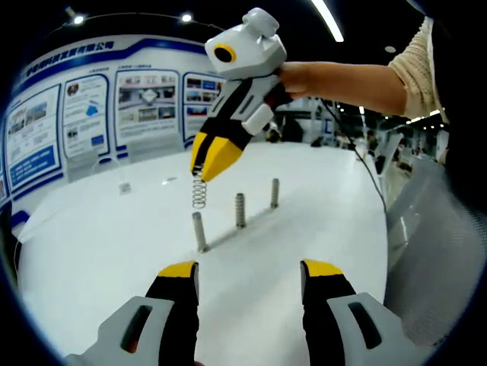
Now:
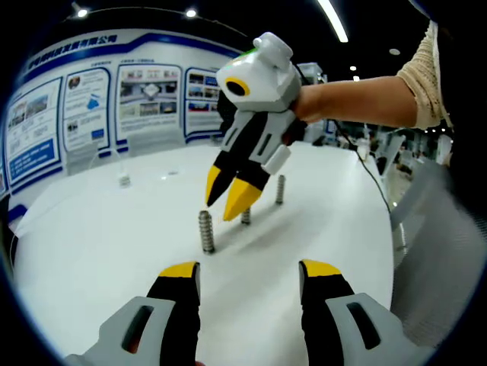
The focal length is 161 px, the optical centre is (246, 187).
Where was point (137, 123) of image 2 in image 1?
[136, 128]
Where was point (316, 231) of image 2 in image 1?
[312, 232]
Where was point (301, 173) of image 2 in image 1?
[299, 174]
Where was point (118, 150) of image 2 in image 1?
[118, 156]
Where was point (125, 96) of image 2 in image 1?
[124, 102]
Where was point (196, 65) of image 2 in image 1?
[193, 70]
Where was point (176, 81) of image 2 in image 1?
[173, 86]
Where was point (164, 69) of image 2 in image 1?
[162, 74]
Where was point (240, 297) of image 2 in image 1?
[236, 297]
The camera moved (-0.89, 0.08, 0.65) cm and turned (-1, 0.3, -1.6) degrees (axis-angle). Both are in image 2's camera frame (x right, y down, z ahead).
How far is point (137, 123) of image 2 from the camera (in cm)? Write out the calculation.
In image 1: (136, 128)
Lens distortion: too large to triangulate
Estimated depth ≈ 157.3 cm
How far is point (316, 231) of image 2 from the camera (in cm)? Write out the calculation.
In image 1: (312, 232)
Lens distortion: too large to triangulate
Estimated depth ≈ 23.4 cm
